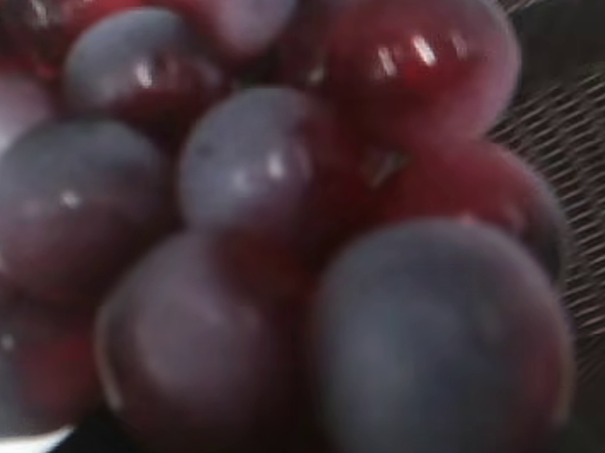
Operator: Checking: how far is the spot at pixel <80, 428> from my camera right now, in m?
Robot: 0.088 m.
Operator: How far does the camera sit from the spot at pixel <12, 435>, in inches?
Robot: Roughly 3.7 in.
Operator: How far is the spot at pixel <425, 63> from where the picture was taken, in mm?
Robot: Depth: 88 mm.
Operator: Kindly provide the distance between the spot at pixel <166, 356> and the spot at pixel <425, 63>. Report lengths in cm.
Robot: roughly 4.0 cm
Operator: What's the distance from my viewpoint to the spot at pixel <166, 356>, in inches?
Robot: Roughly 2.9 in from the viewpoint.
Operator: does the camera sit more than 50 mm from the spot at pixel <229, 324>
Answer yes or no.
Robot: yes
